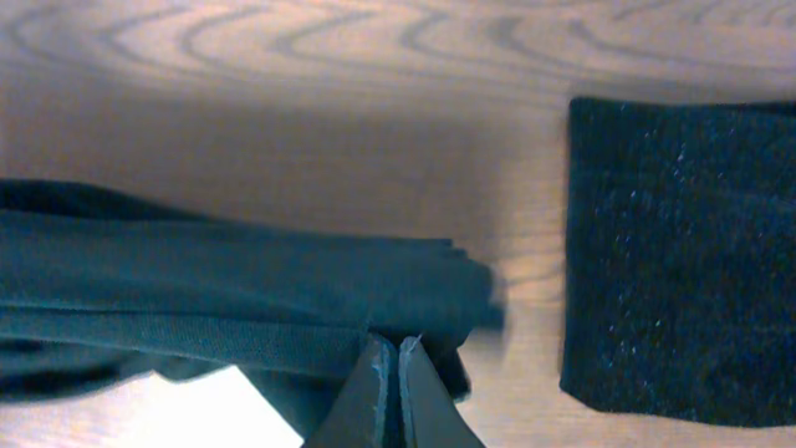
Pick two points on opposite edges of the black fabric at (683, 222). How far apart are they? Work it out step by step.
True span ~ 24.6 cm
Endpoints: (677, 417), (687, 108)
Apparent span = sqrt((687 - 677)**2 + (417 - 108)**2) = 309 px
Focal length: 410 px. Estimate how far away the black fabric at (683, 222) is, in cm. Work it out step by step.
Distance from the camera = focal length * true span / apparent span = 410 * 24.6 / 309 = 32.6 cm
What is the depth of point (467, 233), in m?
0.39
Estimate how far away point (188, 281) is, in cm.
24.8
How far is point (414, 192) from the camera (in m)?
0.39
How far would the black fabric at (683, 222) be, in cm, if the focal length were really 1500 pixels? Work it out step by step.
Distance from the camera = focal length * true span / apparent span = 1500 * 24.6 / 309 = 119.4 cm
